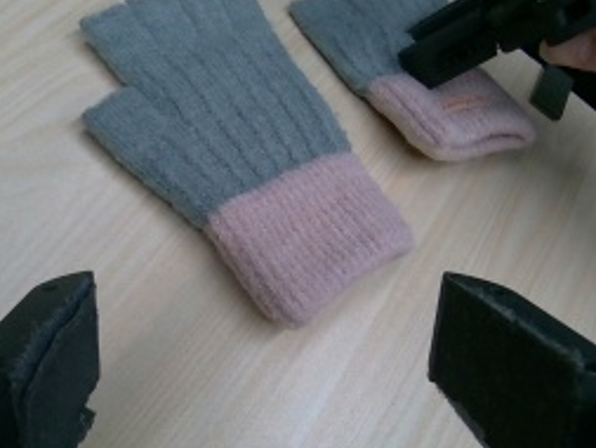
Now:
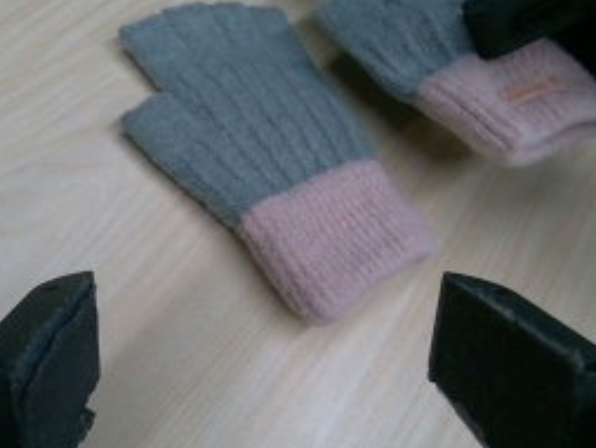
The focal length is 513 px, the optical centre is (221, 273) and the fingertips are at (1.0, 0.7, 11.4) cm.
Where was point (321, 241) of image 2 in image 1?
[292, 240]
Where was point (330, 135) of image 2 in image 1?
[304, 128]
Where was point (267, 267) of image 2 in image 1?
[236, 269]
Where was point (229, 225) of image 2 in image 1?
[197, 225]
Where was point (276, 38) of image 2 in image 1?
[248, 27]
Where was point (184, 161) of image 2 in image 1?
[149, 159]
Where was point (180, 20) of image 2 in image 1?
[145, 9]
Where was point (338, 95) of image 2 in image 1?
[312, 85]
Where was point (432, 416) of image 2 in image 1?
[410, 418]
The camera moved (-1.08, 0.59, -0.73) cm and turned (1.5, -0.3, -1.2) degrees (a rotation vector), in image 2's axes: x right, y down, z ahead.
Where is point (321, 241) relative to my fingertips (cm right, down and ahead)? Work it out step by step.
Same point in image 1: (292, 240)
Lens distortion: small
Without the rotation = (292, 240) rotated by (-1.5, 0.3, 1.2) degrees = (295, 255)
Shift in x = 295 - 321 = -26 px
Pixels from centre = 295 - 221 = 74 px
Depth = (focal length * move right - pixels from centre * move ahead) / shift = (513 * (-1.08) - 74 * (-0.73)) / (-26) = (-554.04 - (-54.02)) / (-26) = -500.02 / (-26) = 19.2 cm
Right of the camera = (x - centre x) * depth / focal length = (321 - 221) * 19.2 / 513 = 3.7 cm
Down from the camera = (y - centre y) * depth / focal length = (241 - 273) * 19.2 / 513 = -1.2 cm
Offset = (right, down, depth) - fingertips = (3.7, -1.2, 19.2) - (1.0, 0.7, 11.4) = (2.7, -1.9, 7.8) cm
Would closing now pinch that exact spot? no
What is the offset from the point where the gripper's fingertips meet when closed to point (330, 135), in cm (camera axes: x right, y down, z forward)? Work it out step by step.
Same point in image 1: (304, 128)
Lens distortion: small
Without the rotation = (304, 128) rotated by (-1.5, 0.3, 1.2) degrees = (309, 144)
Shift in x = 309 - 330 = -21 px
Pixels from centre = 309 - 221 = 88 px
Depth = (focal length * move right - pixels from centre * move ahead) / shift = (513 * (-1.08) - 88 * (-0.73)) / (-21) = (-554.04 - (-64.24)) / (-21) = -489.8 / (-21) = 23.3 cm
Right of the camera = (x - centre x) * depth / focal length = (330 - 221) * 23.3 / 513 = 5.0 cm
Down from the camera = (y - centre y) * depth / focal length = (135 - 273) * 23.3 / 513 = -6.3 cm
Offset = (right, down, depth) - fingertips = (5.0, -6.3, 23.3) - (1.0, 0.7, 11.4) = (4.0, -7.0, 11.9) cm
Would closing now pinch that exact spot? no
